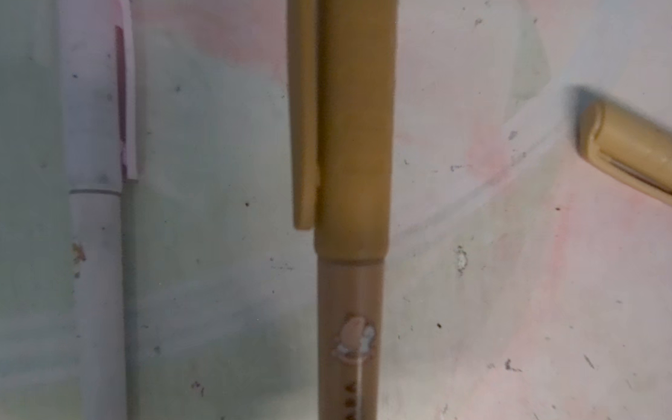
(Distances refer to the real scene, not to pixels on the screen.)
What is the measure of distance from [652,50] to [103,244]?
183 millimetres

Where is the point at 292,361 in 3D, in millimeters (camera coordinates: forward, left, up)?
(121, 14, -45)

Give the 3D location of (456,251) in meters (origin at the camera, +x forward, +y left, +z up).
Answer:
(0.130, -0.039, -0.014)

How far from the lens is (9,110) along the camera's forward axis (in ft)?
0.397

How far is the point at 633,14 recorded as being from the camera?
5.68 inches

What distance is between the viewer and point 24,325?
0.115 m

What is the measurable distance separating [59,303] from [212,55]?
0.081m

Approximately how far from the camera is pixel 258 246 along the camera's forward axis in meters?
0.124

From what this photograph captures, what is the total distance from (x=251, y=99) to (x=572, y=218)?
0.110 meters

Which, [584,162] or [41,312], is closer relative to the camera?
[41,312]

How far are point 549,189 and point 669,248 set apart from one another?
0.048m

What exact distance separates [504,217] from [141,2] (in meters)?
0.126

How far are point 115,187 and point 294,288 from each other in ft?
0.185

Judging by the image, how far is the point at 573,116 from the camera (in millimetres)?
138

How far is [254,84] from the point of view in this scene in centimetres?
12.9

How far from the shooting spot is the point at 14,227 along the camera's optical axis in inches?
4.63

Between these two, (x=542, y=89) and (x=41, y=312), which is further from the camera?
(x=542, y=89)

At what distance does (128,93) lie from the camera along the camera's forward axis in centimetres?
12.4

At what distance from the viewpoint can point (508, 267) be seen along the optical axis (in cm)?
13.1

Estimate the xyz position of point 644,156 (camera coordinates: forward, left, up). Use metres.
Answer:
(0.130, -0.097, 0.015)
